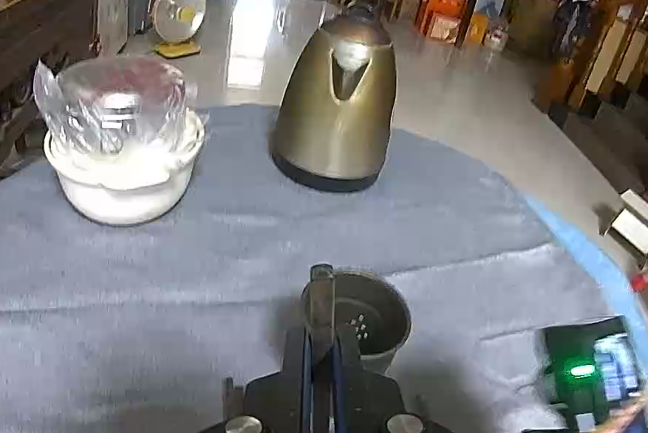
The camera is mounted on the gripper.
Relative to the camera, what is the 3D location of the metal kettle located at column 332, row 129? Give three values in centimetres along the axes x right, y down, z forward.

(2.4, -11.2, 54.2)

